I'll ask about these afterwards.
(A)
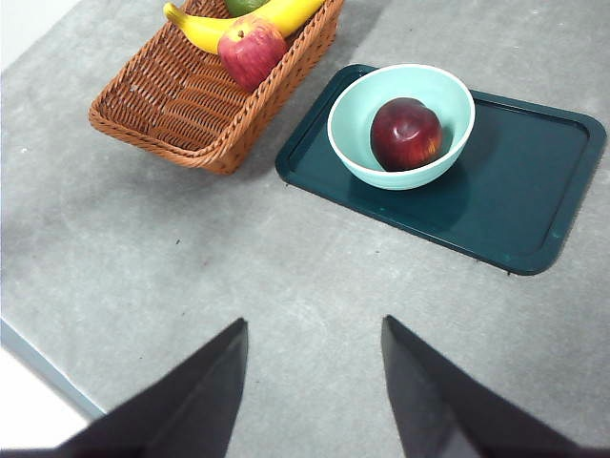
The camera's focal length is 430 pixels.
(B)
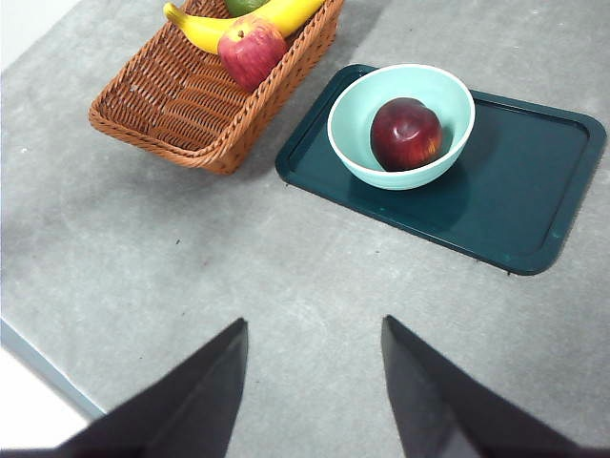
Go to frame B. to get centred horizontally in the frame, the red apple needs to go left.
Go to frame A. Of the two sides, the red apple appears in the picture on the right.
